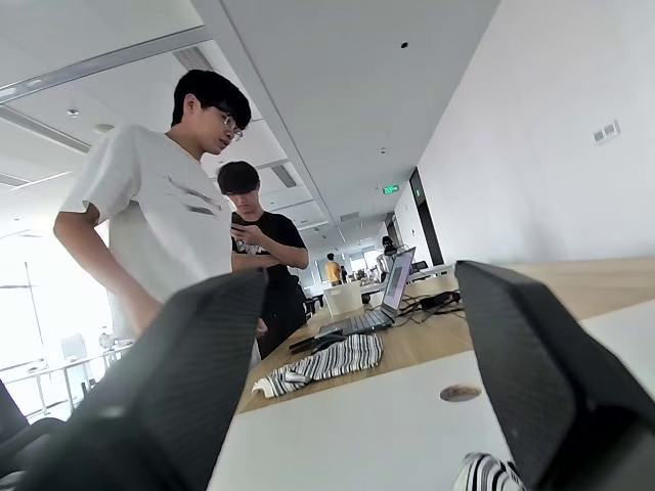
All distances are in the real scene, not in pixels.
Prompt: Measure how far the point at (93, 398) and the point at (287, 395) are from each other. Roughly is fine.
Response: 59 centimeters

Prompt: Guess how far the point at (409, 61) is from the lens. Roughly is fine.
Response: 180 centimeters

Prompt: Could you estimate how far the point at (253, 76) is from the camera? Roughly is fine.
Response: 164 centimeters

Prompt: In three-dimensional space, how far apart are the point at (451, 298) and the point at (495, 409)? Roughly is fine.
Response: 112 centimeters

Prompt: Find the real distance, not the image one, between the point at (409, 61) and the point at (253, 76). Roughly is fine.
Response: 90 centimeters

